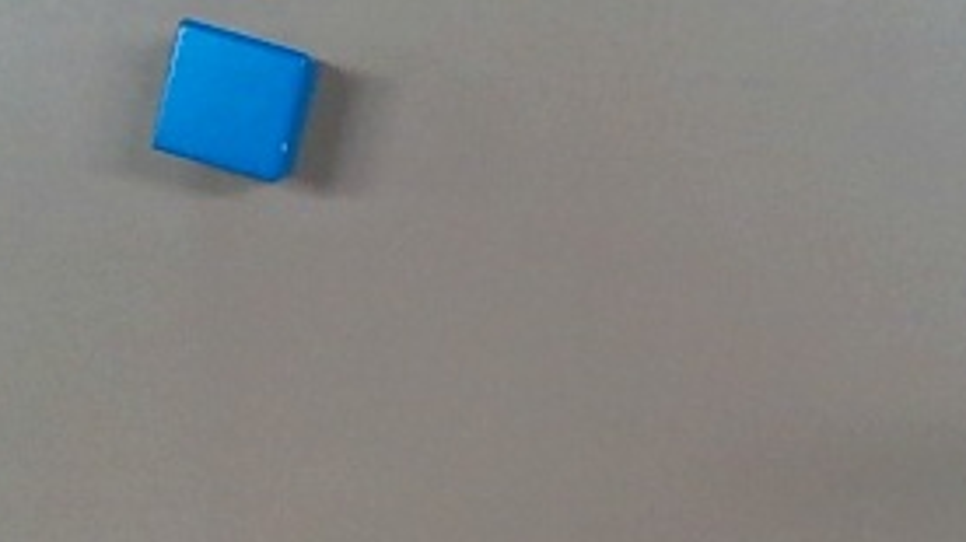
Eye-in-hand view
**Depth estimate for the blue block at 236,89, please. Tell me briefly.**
Its depth is about 505 mm.

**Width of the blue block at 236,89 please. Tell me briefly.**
That'd be about 53 mm.

